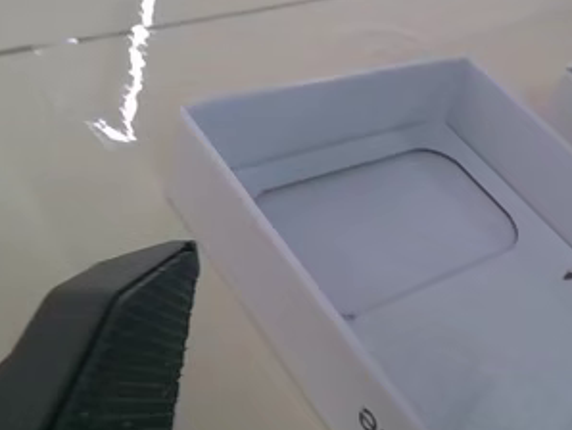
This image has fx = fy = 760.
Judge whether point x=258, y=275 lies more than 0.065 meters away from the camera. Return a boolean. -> true
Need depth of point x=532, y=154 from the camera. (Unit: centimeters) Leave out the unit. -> 21.2
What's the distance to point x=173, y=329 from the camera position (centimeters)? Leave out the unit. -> 9.4
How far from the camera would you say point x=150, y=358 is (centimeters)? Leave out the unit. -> 8.5
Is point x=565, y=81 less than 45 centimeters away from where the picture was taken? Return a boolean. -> true
